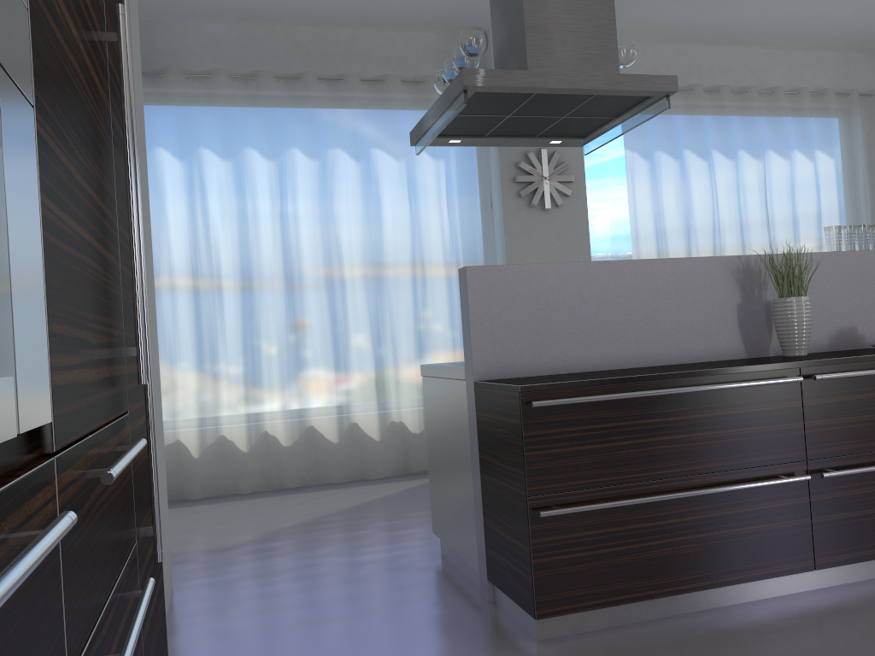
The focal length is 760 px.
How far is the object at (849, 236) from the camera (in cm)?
349.2
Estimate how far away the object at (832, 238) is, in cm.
347.0
